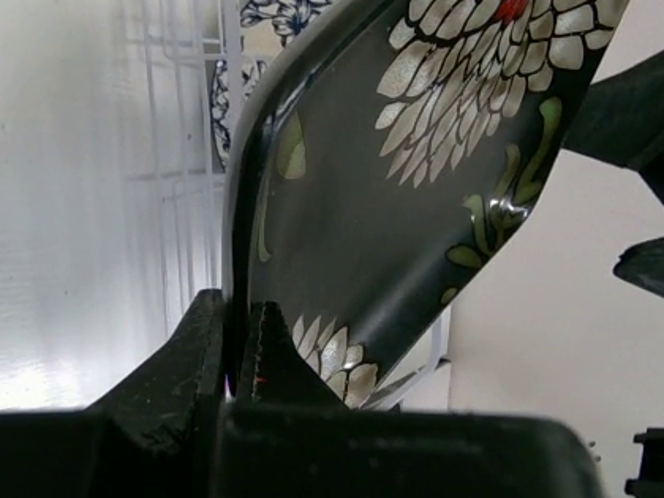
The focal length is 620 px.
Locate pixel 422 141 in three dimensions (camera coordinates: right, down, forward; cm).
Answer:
(2.7, -3.3, 19.3)

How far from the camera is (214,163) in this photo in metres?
0.495

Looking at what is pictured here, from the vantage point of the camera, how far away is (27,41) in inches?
13.54

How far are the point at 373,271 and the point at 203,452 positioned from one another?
149mm

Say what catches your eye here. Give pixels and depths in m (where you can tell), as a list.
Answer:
- white wire rack [185, 43]
- plate [441, 90]: 0.182 m

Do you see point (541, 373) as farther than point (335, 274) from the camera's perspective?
Yes

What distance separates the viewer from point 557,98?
0.254 metres

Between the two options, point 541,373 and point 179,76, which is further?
point 541,373

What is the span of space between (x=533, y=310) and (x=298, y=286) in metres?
0.846

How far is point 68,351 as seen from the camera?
395mm

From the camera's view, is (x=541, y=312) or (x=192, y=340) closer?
(x=192, y=340)

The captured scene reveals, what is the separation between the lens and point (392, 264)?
23.2 centimetres

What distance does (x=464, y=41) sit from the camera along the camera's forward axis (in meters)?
0.175

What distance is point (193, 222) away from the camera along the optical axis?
484 millimetres

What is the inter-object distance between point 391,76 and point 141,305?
340 millimetres

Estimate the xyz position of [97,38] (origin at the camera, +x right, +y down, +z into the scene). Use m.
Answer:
(-0.152, -0.136, 0.386)

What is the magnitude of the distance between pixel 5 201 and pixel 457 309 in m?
0.782

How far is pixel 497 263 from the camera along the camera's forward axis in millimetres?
977
